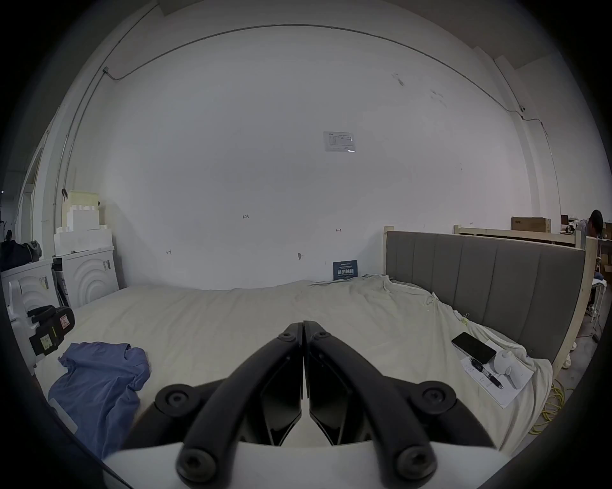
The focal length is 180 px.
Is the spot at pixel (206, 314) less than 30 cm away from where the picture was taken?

no

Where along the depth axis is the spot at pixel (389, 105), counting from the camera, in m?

Estimated at 1.154 m.

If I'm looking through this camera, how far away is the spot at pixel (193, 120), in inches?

40.5 in, roughly.

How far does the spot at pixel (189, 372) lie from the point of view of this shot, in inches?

I'd say 13.9 in.

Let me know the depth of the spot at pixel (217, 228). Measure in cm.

Its depth is about 114.0 cm.

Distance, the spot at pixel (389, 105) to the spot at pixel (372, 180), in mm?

Roughly 786 mm in a straight line.

